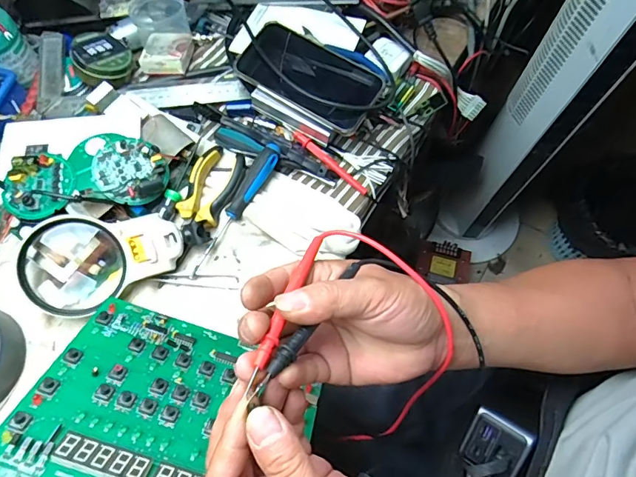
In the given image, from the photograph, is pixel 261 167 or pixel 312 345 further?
pixel 261 167

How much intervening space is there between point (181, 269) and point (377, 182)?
0.240 m

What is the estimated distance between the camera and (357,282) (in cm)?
27.0

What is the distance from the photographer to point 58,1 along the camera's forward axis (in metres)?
0.541

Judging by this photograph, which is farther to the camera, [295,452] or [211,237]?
[211,237]

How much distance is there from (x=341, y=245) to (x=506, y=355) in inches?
7.67

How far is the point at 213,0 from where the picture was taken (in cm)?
55.8

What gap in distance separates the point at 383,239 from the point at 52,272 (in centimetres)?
74.8

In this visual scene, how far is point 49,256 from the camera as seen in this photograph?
0.423 m

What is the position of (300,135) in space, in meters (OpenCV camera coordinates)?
(-0.020, -0.119, 0.505)

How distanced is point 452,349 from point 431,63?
37.0 cm

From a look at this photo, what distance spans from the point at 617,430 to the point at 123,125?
1.723 feet

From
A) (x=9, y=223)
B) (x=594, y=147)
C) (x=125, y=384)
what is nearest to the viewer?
(x=125, y=384)

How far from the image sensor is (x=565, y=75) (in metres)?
0.749

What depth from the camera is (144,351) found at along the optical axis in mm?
383

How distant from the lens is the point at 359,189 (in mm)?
499

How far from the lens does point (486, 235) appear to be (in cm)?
114.8

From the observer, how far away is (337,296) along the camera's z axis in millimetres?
258

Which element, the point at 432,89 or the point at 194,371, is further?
the point at 432,89

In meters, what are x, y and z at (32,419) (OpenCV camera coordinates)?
(-0.206, 0.131, 0.316)

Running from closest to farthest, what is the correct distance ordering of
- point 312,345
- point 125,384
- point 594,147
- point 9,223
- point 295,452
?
point 295,452, point 312,345, point 125,384, point 9,223, point 594,147

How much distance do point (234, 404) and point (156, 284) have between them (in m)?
0.246

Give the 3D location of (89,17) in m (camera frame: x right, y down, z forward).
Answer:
(-0.291, -0.282, 0.560)
